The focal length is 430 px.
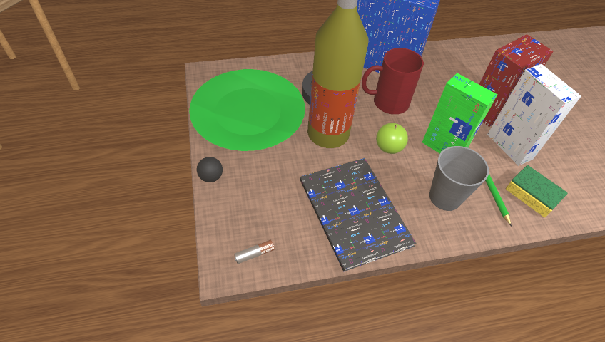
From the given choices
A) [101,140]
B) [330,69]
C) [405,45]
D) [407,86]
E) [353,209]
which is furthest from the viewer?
[101,140]

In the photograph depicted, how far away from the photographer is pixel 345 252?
28.57 inches

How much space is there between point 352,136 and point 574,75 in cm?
60.2

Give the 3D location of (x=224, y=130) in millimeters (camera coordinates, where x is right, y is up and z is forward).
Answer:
(-160, 84, 885)

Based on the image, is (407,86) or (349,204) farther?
(407,86)

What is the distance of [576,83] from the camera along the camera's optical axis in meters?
1.038

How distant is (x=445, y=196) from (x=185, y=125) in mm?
1224

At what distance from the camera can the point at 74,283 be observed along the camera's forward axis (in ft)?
4.314

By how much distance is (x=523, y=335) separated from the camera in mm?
1287

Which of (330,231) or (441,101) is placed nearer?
(330,231)

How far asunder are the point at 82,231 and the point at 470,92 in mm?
1261

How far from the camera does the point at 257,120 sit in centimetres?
90.7

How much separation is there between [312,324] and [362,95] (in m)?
0.700

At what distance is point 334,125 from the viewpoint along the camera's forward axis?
822mm

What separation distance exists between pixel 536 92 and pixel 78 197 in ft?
4.638

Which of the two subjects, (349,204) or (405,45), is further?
(405,45)

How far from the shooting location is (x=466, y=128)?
31.37 inches

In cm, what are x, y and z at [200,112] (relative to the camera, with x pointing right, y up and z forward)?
(-21.3, 12.1, 90.1)

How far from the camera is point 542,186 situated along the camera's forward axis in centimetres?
80.3

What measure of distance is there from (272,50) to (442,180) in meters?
1.468

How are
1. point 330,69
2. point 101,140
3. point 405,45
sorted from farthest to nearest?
point 101,140
point 405,45
point 330,69

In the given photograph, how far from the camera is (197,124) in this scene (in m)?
0.879

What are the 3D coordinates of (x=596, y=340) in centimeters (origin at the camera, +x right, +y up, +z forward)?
(87.4, -50.5, 129.0)
